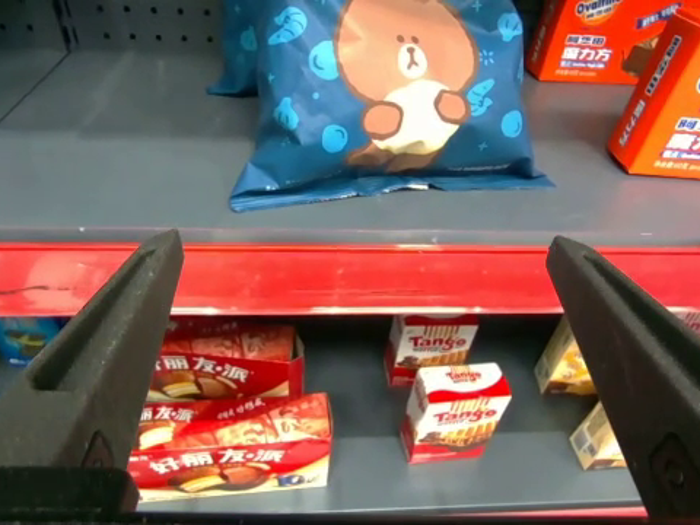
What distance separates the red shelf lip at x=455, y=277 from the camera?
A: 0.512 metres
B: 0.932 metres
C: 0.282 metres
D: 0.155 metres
C
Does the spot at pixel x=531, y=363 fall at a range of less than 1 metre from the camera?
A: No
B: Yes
B
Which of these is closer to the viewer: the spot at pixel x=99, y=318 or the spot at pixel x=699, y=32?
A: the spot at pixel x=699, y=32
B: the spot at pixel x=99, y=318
B
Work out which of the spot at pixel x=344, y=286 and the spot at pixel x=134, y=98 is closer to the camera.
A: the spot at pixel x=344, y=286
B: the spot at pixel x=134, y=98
A
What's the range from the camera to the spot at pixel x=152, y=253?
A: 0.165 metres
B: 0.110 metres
B
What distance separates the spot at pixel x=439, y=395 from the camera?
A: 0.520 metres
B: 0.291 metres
A
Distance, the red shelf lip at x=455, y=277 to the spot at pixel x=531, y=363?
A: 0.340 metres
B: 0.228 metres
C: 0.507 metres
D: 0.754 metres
C
